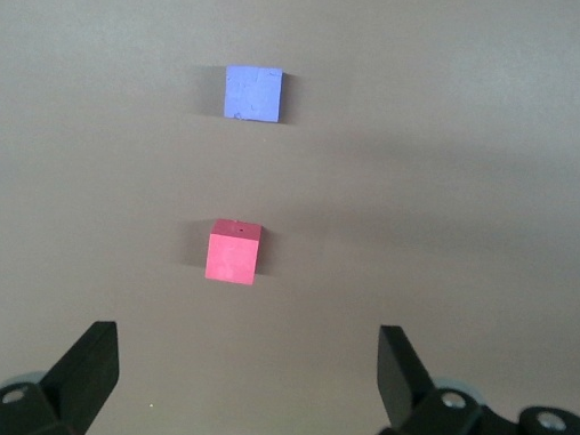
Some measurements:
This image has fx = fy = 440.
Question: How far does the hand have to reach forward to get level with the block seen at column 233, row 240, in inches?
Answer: 14.6 in forward.

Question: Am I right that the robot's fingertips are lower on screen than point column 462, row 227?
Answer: Yes.

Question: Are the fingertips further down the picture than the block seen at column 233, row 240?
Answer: Yes.

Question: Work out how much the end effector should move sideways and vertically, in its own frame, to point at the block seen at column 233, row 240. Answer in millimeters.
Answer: The gripper should go 43 mm left and 40 mm down.

